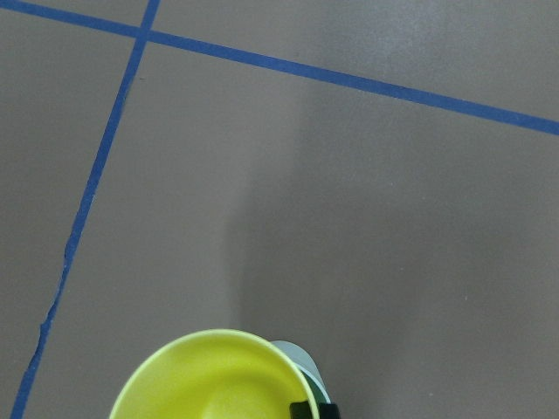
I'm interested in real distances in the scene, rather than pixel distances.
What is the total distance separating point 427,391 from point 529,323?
0.292ft

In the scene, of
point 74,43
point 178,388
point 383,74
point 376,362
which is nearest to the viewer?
point 178,388

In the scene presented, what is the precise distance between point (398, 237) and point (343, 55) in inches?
5.99

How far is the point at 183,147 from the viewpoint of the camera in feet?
1.09

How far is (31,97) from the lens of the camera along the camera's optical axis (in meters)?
0.35

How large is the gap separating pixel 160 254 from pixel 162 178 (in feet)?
0.20

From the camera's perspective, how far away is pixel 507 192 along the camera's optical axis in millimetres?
301

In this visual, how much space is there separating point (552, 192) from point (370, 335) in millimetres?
171

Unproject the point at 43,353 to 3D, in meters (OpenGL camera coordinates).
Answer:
(-0.193, -0.119, -0.328)

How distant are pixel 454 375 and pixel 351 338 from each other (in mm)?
78

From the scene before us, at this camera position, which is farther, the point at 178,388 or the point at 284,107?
the point at 284,107

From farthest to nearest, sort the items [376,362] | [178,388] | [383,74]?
[383,74] → [376,362] → [178,388]

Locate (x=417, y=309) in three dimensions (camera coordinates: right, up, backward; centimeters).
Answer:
(10.3, -7.6, -30.0)

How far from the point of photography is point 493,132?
0.31m

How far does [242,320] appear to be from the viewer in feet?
1.02

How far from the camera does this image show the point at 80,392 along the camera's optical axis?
32.2 cm

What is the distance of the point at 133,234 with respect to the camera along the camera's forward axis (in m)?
0.33

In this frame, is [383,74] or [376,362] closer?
[376,362]

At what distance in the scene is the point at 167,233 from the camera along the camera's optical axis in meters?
0.33

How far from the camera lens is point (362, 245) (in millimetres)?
309

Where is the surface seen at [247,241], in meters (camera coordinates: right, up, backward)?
(-0.025, -0.026, -0.319)

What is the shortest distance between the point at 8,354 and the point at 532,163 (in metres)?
0.44

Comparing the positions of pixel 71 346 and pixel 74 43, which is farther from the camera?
pixel 74 43
